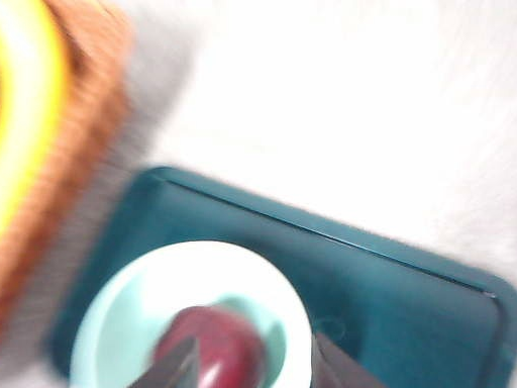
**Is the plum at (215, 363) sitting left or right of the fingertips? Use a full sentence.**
Measured against the claw, the plum at (215, 363) lies left.

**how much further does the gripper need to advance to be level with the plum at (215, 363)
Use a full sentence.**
The approach depth from the fingertips to the plum at (215, 363) is about 3.3in.

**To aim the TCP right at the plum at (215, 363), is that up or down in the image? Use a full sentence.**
Aiming the end effector at the plum at (215, 363) requires, in the camera image, a move down.

